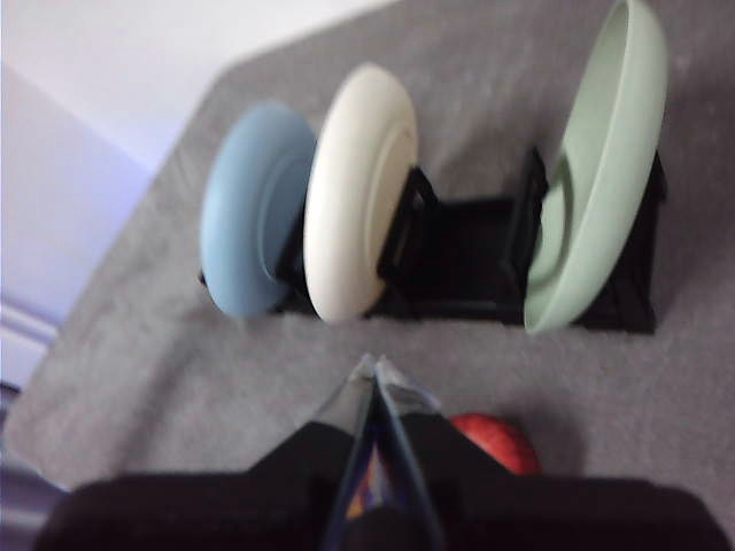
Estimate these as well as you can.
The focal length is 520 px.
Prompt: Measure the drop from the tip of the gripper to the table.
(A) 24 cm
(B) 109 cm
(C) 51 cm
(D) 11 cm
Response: (A) 24 cm

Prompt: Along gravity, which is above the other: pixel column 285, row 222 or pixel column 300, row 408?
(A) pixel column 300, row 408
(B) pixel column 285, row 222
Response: (B) pixel column 285, row 222

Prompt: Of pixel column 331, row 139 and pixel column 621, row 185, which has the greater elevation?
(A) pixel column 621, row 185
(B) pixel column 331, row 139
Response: (B) pixel column 331, row 139

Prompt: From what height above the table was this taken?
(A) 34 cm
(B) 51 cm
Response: (A) 34 cm

